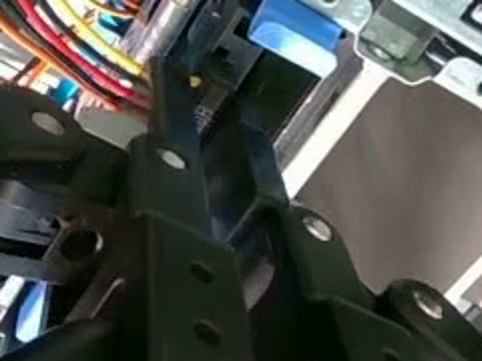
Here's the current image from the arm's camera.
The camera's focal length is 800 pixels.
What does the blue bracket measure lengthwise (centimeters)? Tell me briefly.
About 1.6 cm, I think.
